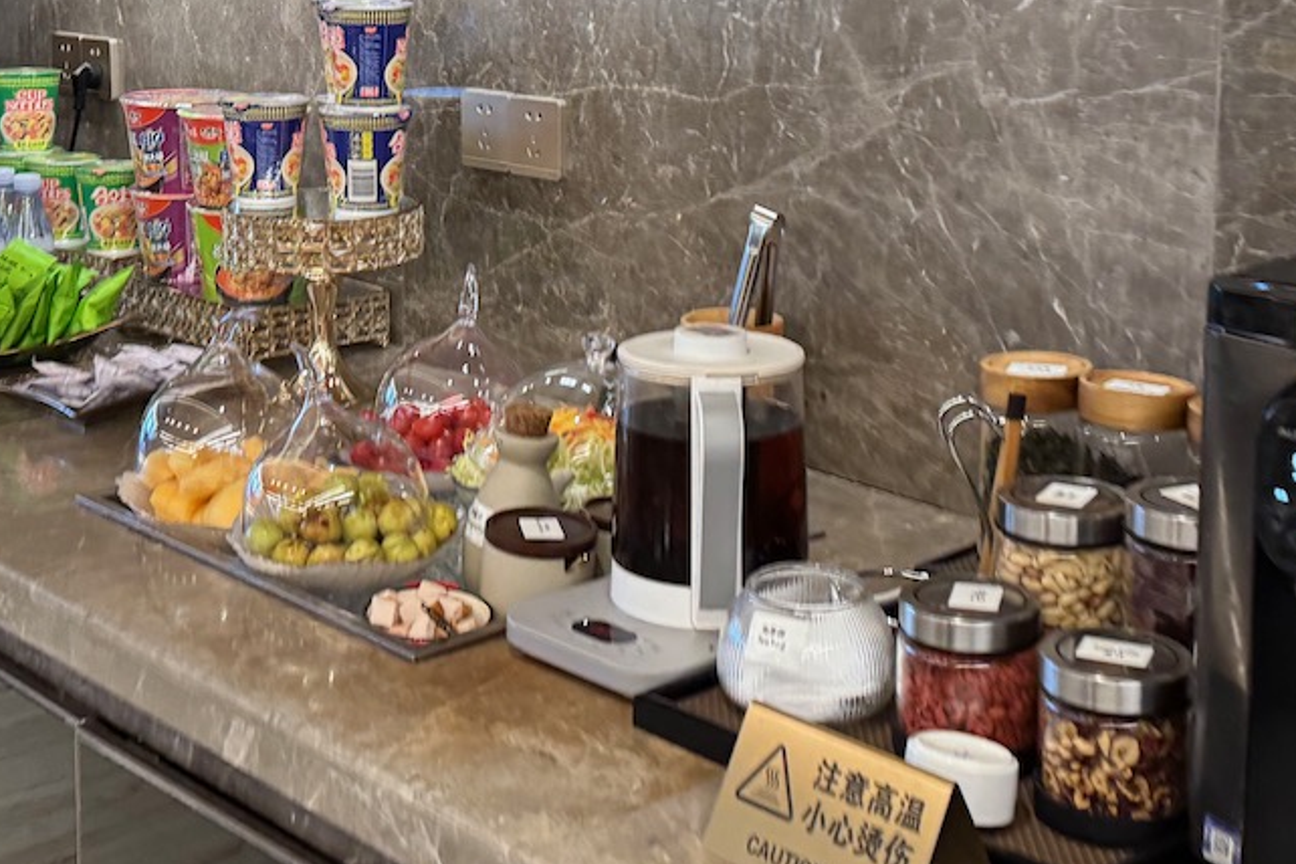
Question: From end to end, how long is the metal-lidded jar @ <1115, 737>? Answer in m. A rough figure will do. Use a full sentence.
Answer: The true length of the metal-lidded jar @ <1115, 737>, not its pixel size, is 0.1 m.

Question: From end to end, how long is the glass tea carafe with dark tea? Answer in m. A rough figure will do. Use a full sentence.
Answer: The true length of the glass tea carafe with dark tea, not its pixel size, is 0.2 m.

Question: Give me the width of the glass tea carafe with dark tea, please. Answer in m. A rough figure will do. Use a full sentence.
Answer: The real width of the glass tea carafe with dark tea is roughly 0.1 m.

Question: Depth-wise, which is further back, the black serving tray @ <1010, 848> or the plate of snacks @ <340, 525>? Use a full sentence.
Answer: In this photo, of the black serving tray @ <1010, 848> and the plate of snacks @ <340, 525>, the more distant one is the plate of snacks.

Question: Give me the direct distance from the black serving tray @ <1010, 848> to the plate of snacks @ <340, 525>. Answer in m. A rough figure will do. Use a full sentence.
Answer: A string stretched from the black serving tray @ <1010, 848> to the plate of snacks @ <340, 525> would measure 0.6 m.

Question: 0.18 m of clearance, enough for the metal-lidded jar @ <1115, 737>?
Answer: Yes.

